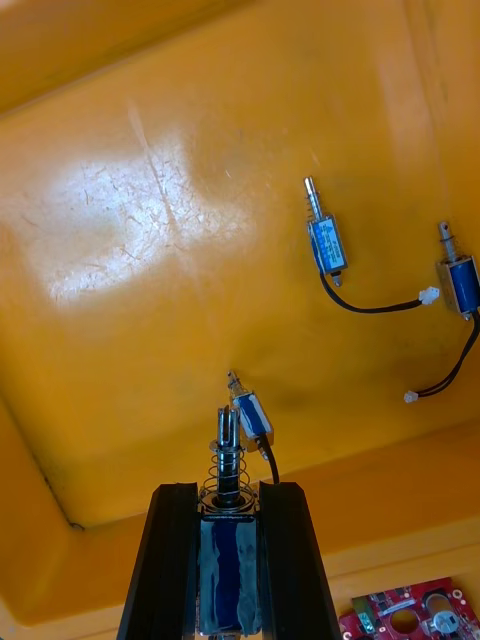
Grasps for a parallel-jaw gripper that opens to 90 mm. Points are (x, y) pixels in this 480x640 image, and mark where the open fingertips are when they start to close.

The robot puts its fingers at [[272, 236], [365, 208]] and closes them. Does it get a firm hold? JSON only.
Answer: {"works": true}

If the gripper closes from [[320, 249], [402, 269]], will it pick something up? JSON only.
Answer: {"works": false, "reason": "finger_hits_object"}

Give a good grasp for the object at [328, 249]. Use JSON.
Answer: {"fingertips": [[298, 288], [361, 229]]}

